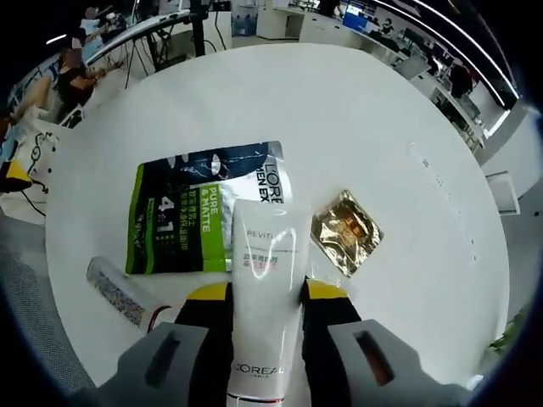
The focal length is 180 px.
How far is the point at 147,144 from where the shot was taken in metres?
0.177

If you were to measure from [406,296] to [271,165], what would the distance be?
0.202 meters

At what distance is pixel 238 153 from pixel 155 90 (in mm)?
244

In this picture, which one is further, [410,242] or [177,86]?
[177,86]

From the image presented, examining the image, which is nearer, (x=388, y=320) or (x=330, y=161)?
(x=388, y=320)

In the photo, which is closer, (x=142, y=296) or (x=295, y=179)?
(x=142, y=296)

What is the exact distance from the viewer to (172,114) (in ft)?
0.659

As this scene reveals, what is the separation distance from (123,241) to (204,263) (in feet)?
0.298

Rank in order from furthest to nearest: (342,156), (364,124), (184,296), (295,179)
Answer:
(364,124) > (342,156) > (295,179) > (184,296)

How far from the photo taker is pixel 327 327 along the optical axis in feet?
0.196

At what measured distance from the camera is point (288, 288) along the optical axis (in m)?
0.105

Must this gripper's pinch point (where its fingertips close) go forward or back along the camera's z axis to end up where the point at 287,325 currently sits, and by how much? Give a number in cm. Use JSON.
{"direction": "back", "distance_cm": 2.5}

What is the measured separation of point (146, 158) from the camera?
6.61 inches

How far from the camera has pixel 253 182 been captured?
0.160m

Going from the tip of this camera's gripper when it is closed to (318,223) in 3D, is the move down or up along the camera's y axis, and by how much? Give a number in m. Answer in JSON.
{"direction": "up", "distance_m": 0.038}

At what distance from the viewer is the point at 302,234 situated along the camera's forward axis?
114mm

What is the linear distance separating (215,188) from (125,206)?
102mm

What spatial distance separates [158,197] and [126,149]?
106mm

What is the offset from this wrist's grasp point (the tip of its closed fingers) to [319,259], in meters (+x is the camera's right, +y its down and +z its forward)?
(0.031, -0.009, 0.013)

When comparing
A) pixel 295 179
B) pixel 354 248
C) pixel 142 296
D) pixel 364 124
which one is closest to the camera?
pixel 142 296

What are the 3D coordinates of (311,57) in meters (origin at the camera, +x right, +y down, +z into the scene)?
(0.110, -0.376, 0.335)

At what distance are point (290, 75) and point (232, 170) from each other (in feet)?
0.796

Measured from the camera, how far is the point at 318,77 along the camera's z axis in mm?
276

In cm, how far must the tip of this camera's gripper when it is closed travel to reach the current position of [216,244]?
5.8

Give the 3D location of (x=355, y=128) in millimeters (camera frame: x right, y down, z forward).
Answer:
(123, -108, 218)

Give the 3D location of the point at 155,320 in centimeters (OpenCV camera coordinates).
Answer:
(-7.6, 7.8, 8.4)

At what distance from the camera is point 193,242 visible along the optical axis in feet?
0.440
